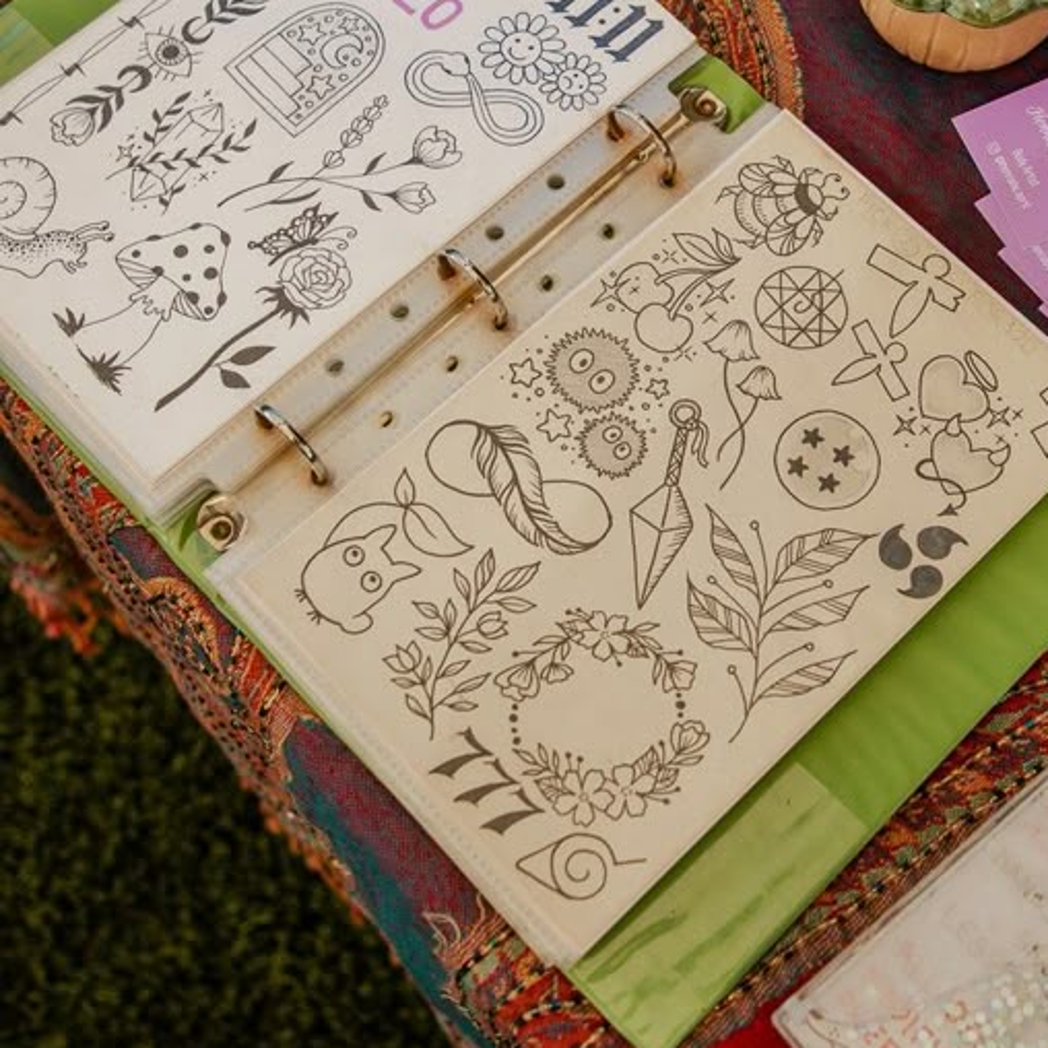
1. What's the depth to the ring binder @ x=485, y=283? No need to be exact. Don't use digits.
Sixty-eight centimetres
